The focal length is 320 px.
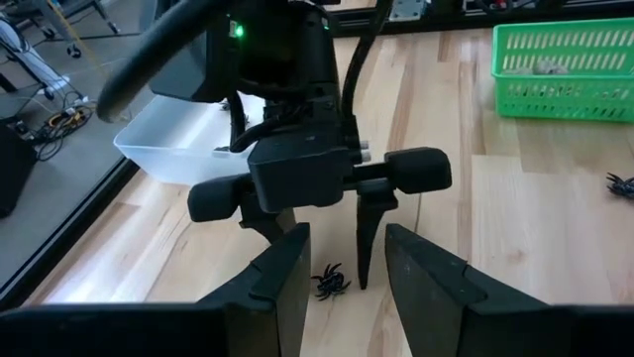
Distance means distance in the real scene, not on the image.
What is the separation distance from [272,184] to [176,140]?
12.78 inches

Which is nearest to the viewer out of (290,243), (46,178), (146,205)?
(290,243)

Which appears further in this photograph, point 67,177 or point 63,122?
point 63,122

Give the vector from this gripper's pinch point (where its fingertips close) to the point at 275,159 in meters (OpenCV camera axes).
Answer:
(-0.032, -0.030, 0.051)

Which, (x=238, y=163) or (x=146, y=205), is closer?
(x=238, y=163)

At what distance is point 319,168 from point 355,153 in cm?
4.4

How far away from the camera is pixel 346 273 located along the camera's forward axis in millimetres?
265

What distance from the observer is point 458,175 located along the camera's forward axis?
0.308 meters

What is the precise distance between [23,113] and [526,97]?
356.2 centimetres

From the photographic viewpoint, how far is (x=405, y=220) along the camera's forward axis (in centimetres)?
28.6

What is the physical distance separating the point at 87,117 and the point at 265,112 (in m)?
2.862

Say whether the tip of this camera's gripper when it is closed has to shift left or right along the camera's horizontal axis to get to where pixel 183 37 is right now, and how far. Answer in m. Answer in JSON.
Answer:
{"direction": "left", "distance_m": 0.045}

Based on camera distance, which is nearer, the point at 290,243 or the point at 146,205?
the point at 290,243

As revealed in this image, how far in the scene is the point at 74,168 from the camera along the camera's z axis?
6.638 ft

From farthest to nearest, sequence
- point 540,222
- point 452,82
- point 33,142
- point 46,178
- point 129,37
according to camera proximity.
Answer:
point 129,37, point 33,142, point 46,178, point 452,82, point 540,222

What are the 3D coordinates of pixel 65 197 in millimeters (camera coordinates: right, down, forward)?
(-1471, 96, 1838)

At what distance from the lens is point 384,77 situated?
445 millimetres

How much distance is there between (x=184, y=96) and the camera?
6.02 inches

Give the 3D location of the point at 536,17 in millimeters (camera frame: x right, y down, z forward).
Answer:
(310, -235, 454)

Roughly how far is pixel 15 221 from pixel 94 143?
25.43 inches

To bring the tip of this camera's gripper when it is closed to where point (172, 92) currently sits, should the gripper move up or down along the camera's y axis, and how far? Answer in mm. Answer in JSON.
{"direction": "up", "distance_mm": 62}

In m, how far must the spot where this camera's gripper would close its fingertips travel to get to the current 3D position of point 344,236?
0.182

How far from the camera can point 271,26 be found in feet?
0.576

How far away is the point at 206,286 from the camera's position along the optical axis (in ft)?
0.929

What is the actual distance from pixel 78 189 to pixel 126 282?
1985mm

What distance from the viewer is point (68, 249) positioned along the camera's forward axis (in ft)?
1.139

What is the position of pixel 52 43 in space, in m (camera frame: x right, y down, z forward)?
(-3.202, -1.657, 3.809)
